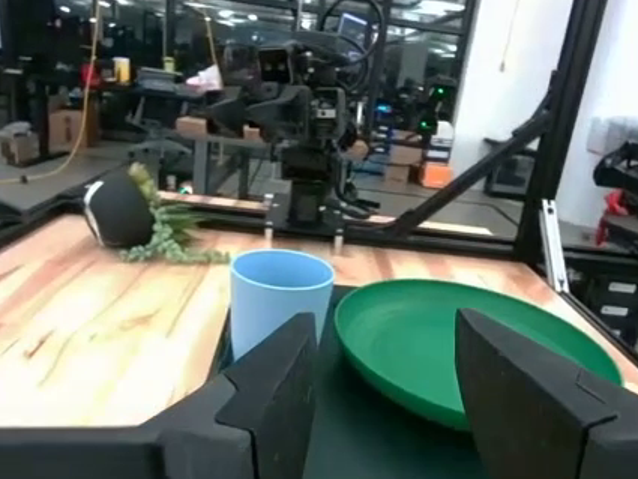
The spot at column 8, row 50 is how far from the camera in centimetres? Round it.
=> The depth is 335 centimetres.
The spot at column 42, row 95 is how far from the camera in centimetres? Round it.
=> The depth is 358 centimetres.
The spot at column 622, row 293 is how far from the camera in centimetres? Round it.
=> The depth is 79 centimetres.
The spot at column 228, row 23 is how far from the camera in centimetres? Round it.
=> The depth is 372 centimetres.
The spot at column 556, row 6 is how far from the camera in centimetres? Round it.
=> The depth is 411 centimetres.
